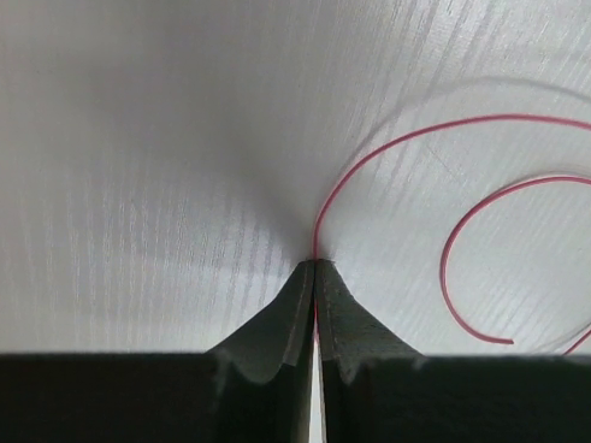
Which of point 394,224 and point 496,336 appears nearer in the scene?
point 394,224

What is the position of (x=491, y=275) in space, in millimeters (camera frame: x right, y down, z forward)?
(65, 18, 153)

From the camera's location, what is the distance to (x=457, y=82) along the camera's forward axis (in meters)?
0.116

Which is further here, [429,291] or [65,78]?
[429,291]

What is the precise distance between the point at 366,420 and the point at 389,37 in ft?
0.321

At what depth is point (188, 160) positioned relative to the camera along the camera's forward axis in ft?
0.419

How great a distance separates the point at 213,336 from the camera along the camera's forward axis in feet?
0.546

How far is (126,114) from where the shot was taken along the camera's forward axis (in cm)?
12.0

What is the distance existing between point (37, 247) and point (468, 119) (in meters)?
0.129

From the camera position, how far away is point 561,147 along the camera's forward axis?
127 millimetres

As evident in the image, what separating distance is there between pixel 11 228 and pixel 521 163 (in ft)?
0.482

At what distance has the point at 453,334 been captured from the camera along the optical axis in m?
0.169

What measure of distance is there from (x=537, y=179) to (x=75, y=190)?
13.1 cm

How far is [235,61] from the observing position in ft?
0.371

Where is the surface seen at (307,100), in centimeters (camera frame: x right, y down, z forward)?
(0.3, -3.0, 11.9)

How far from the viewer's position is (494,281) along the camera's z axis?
0.507 ft

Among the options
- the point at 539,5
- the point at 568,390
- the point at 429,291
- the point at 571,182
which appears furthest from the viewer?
the point at 429,291
